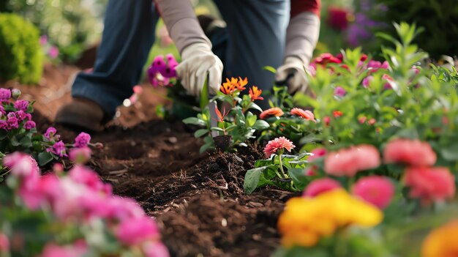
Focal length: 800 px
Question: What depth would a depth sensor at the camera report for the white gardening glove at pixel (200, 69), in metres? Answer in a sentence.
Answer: The camera is separated from the white gardening glove at pixel (200, 69) by 1.61 m.

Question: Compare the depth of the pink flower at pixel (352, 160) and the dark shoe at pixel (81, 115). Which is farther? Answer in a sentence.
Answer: Checking the pink flower at pixel (352, 160) against the dark shoe at pixel (81, 115), the farther from the camera turns out to be the dark shoe.

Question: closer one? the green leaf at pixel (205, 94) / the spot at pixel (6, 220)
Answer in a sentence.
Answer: Of the green leaf at pixel (205, 94) and the spot at pixel (6, 220), the shallower in depth is the spot at pixel (6, 220).

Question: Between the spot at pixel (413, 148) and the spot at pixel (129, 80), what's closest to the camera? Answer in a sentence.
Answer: Of the two, the spot at pixel (413, 148) and the spot at pixel (129, 80), the one nearest the camera is the spot at pixel (413, 148).

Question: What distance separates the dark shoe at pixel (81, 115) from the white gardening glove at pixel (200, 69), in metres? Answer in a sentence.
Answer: The 3D distance between the dark shoe at pixel (81, 115) and the white gardening glove at pixel (200, 69) comes to 0.49 m.

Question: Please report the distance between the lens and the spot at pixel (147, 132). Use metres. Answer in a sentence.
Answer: From the lens, the spot at pixel (147, 132) is about 2.09 m away.

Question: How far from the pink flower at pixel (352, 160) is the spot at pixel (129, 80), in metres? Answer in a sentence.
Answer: As the crow flies, the spot at pixel (129, 80) to the pink flower at pixel (352, 160) is 1.20 m.

